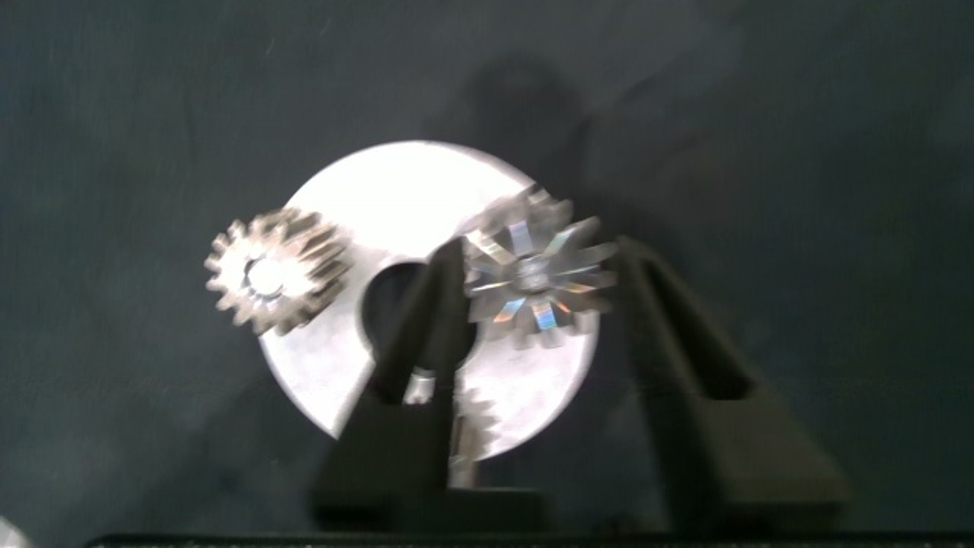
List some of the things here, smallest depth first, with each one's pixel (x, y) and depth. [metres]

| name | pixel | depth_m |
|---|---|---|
| metal gear | [530, 271] | 0.130 |
| metal gear | [279, 270] | 0.173 |
| white round disc | [397, 203] | 0.187 |
| metal gear | [472, 437] | 0.211 |

